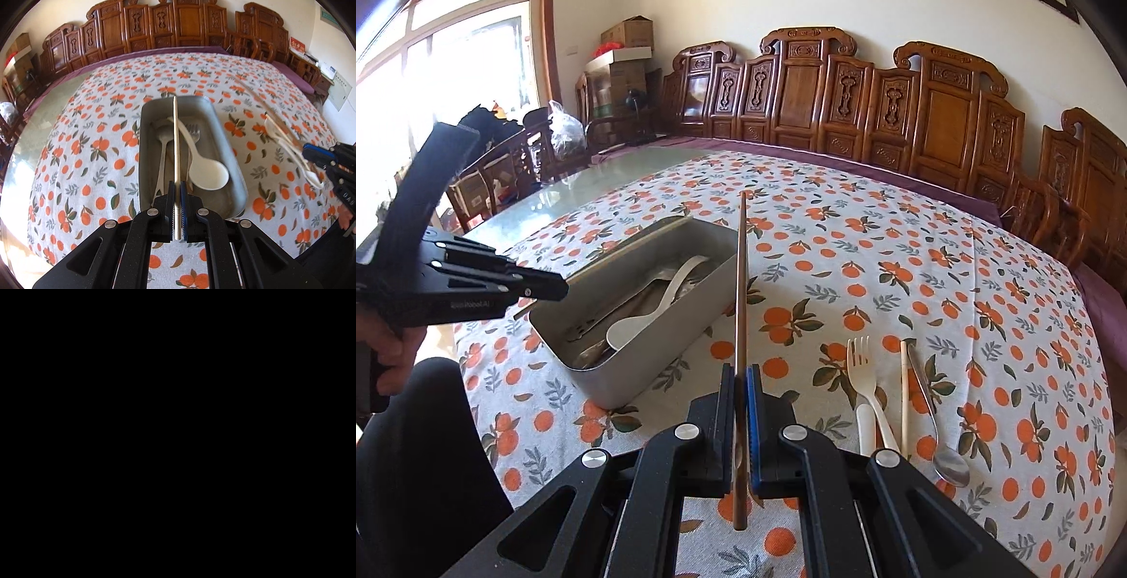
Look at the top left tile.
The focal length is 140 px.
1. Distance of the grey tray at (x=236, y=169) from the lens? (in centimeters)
16 centimeters
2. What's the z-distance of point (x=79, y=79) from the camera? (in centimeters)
49 centimeters
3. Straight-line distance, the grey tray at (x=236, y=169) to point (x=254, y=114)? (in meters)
0.20 meters
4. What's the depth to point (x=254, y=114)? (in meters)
0.29 meters
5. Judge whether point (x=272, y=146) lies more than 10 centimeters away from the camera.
Yes
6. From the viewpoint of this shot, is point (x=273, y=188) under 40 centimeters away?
Yes
